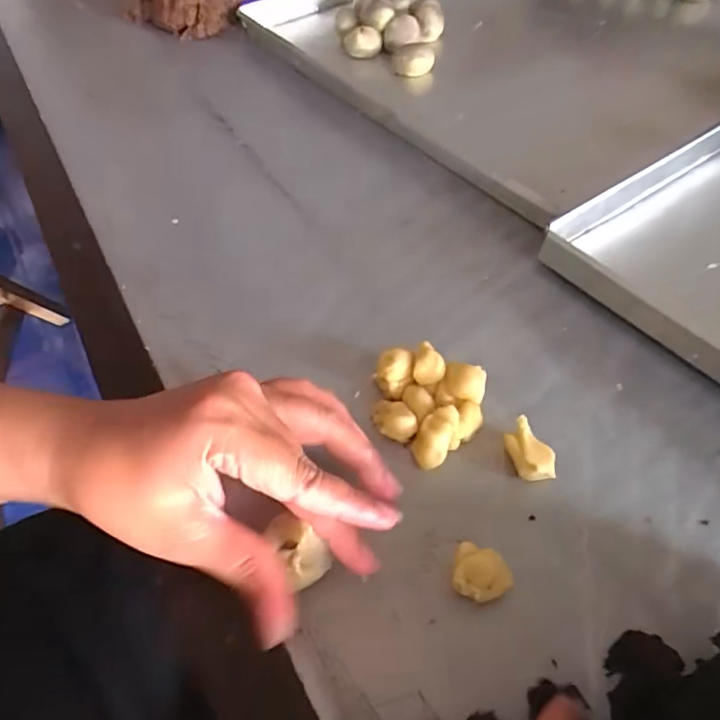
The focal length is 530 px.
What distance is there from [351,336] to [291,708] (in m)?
0.25

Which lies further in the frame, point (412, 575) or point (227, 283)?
point (227, 283)

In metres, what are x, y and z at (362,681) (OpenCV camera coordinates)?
(0.001, 0.141, 0.230)

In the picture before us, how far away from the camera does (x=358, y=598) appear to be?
0.827 ft

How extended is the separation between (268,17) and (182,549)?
0.69 m

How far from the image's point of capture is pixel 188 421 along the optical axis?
0.712 feet

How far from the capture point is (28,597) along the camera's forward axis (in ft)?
1.17

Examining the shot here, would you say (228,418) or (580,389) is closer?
(228,418)

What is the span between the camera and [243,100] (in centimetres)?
68.9

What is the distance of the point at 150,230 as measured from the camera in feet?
1.42

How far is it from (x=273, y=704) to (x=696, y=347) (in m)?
0.35

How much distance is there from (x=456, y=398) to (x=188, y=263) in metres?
0.23

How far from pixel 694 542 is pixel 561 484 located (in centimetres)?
6.8

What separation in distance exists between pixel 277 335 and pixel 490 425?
0.15 m

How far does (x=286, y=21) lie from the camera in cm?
70.2

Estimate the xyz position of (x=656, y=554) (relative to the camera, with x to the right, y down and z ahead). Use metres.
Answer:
(0.148, 0.097, 0.261)

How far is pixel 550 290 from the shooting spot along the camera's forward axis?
1.229 feet

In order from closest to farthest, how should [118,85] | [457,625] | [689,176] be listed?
[457,625]
[689,176]
[118,85]

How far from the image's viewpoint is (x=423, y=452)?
0.29 m

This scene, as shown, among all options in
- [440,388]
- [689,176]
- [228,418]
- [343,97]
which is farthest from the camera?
[343,97]

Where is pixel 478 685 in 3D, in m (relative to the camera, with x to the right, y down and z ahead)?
(0.052, 0.141, 0.228)

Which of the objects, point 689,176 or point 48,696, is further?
point 689,176

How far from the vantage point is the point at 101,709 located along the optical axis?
1.094 ft
